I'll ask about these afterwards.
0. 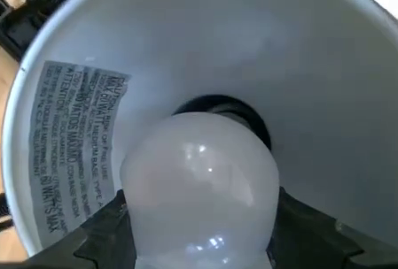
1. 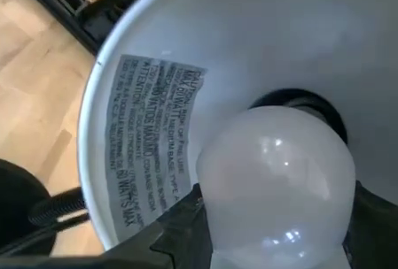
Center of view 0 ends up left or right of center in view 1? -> right
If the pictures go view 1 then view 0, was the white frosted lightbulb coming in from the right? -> yes
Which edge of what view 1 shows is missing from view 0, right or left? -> left
